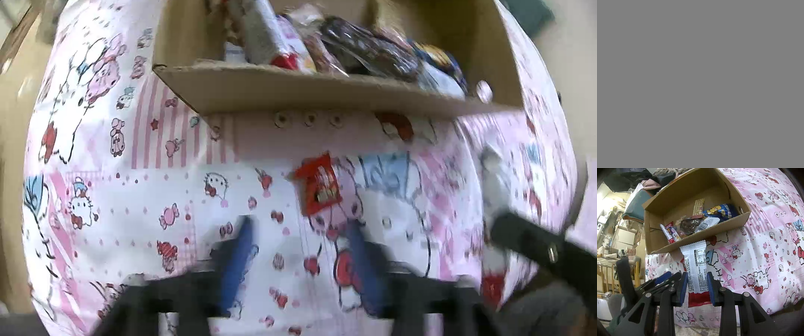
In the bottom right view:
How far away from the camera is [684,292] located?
80mm

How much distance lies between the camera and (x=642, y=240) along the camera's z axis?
1.634 m

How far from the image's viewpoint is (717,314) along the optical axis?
6.15 inches

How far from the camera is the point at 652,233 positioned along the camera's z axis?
0.242 m

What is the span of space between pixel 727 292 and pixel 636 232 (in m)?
3.086

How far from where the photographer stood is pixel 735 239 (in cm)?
18.6

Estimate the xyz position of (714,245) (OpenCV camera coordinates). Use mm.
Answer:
(46, -22, 213)

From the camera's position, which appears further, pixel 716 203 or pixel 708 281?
pixel 716 203

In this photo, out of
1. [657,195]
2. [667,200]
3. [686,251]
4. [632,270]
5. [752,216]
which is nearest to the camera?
[686,251]

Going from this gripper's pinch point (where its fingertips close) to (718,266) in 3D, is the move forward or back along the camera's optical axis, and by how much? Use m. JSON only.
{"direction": "forward", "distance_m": 0.064}

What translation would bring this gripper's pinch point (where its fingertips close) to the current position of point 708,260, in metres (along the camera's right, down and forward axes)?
(0.029, -0.020, 0.084)

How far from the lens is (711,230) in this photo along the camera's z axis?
0.149 meters

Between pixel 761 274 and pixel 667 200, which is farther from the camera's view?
pixel 667 200

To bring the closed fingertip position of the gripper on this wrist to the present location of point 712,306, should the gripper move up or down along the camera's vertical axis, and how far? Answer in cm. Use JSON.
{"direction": "down", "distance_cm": 9.7}

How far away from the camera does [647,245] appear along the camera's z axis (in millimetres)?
218

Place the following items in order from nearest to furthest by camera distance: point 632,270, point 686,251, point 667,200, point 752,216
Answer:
point 686,251, point 752,216, point 667,200, point 632,270

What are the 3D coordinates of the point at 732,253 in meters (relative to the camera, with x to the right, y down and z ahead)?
(0.086, -0.001, 0.183)

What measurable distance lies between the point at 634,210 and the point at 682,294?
694 mm

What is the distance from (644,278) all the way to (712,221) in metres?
1.643

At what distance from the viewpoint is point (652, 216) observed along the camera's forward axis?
25.3cm

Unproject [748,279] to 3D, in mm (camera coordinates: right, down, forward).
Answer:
(115, 57, 146)

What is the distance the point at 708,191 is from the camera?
0.216 meters

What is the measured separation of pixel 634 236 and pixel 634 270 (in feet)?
5.056

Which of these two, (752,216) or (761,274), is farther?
(752,216)

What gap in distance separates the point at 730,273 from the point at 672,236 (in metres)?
0.212

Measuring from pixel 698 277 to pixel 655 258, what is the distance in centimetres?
28.2

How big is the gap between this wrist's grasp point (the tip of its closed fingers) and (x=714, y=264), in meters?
0.085
